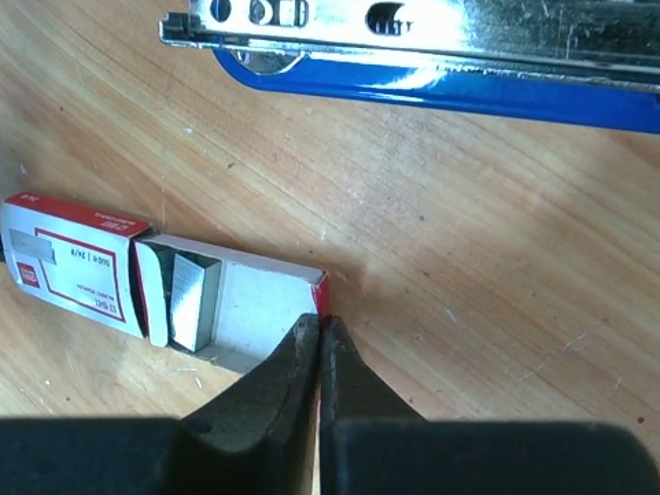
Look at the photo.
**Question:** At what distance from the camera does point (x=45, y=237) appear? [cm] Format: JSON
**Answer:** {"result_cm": 19.1}

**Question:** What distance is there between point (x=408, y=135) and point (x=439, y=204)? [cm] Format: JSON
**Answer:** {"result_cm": 1.9}

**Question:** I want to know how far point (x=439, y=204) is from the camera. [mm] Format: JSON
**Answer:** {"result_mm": 132}

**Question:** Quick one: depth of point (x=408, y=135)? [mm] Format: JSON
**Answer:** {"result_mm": 130}

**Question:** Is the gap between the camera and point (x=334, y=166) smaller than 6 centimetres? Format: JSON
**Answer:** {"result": false}

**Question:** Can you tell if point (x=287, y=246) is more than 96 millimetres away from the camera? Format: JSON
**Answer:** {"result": true}

